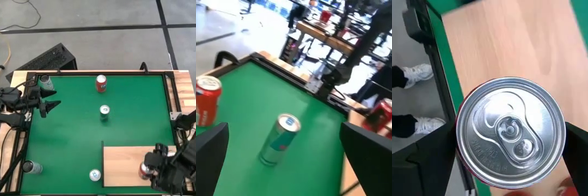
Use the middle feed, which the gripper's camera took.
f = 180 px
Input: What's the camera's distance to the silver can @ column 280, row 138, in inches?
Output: 14.7 in.
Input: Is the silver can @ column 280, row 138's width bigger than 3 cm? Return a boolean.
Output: True
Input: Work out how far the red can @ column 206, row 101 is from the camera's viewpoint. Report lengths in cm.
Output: 38.8 cm.
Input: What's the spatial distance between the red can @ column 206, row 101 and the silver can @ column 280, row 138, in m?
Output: 0.181 m.
